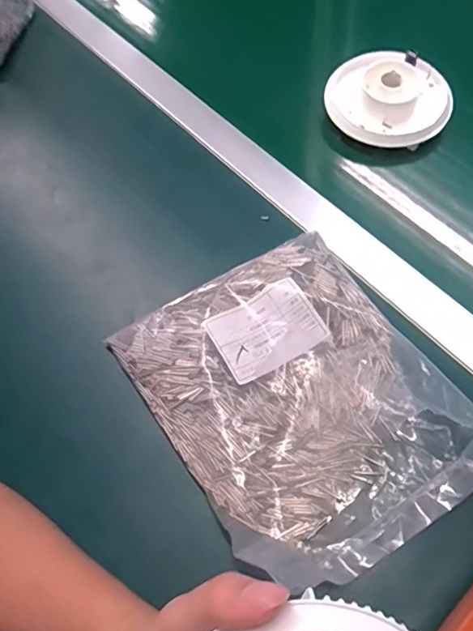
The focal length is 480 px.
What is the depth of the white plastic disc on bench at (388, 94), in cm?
49.4
